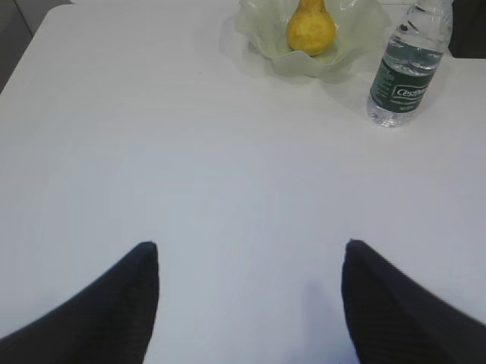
The lateral and vertical move bringing the gripper in line with the bottle is 0.168 meters to the right and 0.058 meters up.
Judging by eye, the bottle is 0.367 meters from the camera.
